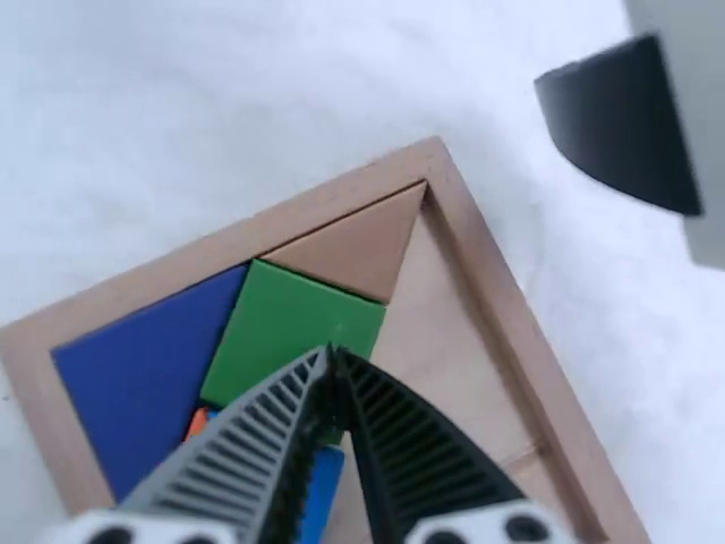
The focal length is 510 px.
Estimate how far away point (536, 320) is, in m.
0.140
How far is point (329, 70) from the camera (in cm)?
15.4
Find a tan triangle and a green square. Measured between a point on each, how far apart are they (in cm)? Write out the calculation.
Tan triangle: pixel (356, 254), depth ≈ 13.5 cm
Green square: pixel (286, 314), depth ≈ 13.0 cm
Gap in the image plane ≈ 2.4 cm
Depth gap = 13.5 − 13.0 = 0.5 cm
Distance = √(gap in the image plane² + depth gap²) = √(2.4² + 0.5²) = 2.5 cm
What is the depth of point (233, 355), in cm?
12.7
